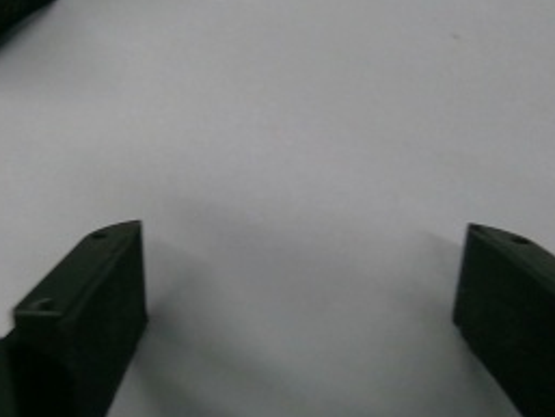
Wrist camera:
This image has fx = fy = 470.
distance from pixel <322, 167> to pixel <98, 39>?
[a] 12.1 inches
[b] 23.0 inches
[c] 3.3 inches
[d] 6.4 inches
c
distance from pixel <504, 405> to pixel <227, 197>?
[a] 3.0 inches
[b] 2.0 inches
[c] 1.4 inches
a
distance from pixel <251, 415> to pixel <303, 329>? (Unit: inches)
0.8 inches
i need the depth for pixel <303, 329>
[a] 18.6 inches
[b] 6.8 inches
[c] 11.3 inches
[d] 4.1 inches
d
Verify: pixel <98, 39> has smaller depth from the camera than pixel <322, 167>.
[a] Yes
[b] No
b
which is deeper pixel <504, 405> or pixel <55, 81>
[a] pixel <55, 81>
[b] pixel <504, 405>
a
